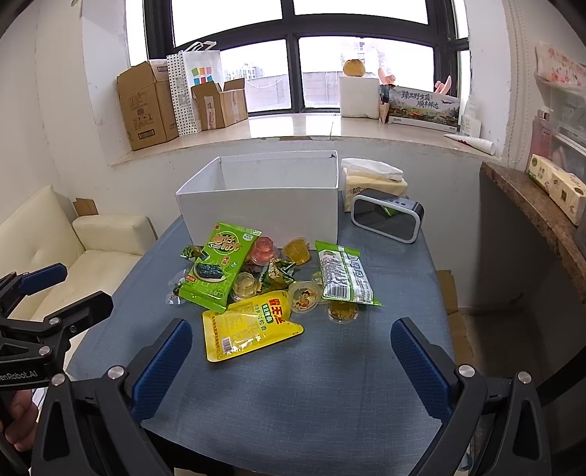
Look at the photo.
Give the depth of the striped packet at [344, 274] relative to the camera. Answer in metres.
0.311 m
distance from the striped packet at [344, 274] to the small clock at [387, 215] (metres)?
0.172 m
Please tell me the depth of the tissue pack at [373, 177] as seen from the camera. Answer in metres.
0.464 m
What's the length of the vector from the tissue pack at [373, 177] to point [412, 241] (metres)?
0.154 m
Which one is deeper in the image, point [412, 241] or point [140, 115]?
point [140, 115]
